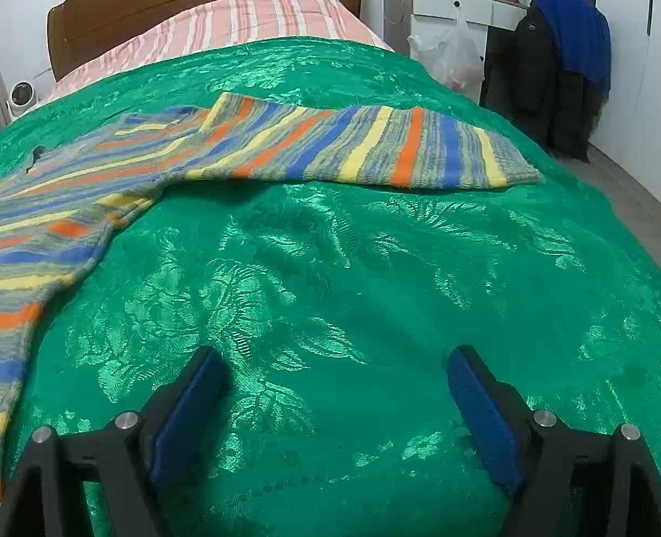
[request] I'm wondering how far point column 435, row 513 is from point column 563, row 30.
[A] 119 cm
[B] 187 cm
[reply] B
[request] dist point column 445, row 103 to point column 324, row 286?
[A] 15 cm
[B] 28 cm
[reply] B
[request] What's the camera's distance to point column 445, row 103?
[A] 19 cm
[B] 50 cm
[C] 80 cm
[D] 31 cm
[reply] D
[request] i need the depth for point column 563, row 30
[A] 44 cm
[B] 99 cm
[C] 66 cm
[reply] B
